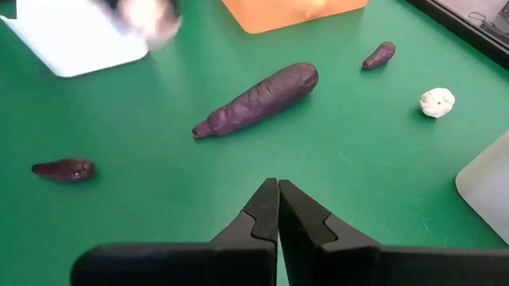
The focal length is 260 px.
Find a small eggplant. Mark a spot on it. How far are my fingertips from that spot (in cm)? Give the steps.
Where the fingertips would meet: pixel (281, 187), depth: about 10.9 cm
Small eggplant: pixel (67, 170), depth: about 24.3 cm
Ahead = object depth - fingertip depth = 24.3 - 10.9 = 13.4 cm
Right of the fingertips: about -18.9 cm
Down from the fingertips: about 0.7 cm
Total distance = sqrt(ahead^2 + right^2 + down^2) = sqrt(13.4^2 + (-18.9)^2 + 0.7^2) = 23.2 cm
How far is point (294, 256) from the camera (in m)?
0.077
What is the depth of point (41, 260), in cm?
21.2
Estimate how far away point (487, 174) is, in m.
0.225
